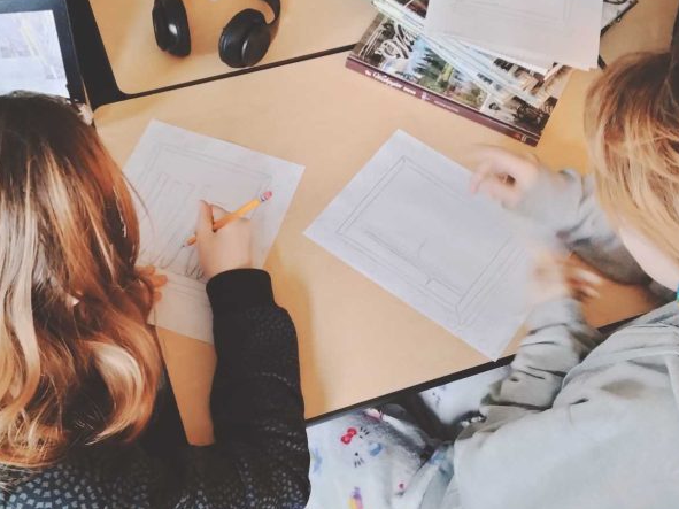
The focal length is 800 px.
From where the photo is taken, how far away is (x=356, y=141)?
42.4 inches

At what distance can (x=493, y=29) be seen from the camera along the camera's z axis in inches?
43.0

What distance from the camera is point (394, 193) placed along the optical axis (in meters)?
1.04

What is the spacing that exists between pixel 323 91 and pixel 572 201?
14.6 inches

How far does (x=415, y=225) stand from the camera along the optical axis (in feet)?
3.31

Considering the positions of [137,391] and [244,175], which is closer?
[137,391]

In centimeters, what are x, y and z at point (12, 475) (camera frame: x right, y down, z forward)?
(-30, 20, 72)

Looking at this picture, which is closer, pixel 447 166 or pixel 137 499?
pixel 137 499

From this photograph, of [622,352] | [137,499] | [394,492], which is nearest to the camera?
[137,499]

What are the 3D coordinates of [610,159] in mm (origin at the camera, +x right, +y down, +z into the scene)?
(281, -99, 839)

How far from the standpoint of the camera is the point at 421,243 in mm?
999

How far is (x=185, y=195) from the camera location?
3.31ft

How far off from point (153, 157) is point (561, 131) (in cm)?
57

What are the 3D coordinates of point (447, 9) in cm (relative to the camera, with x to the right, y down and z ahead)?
(15, -34, 110)

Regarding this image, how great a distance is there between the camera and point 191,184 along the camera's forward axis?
102cm

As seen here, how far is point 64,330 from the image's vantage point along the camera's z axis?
0.77 metres

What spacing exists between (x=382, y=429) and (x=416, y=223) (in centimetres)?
30

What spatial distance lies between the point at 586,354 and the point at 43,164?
65 centimetres

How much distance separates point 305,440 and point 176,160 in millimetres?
403

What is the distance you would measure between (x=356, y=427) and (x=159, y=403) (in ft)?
0.94

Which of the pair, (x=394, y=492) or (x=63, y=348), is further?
(x=394, y=492)

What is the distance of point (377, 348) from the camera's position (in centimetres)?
94

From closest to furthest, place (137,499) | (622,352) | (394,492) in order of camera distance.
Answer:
(137,499) < (622,352) < (394,492)
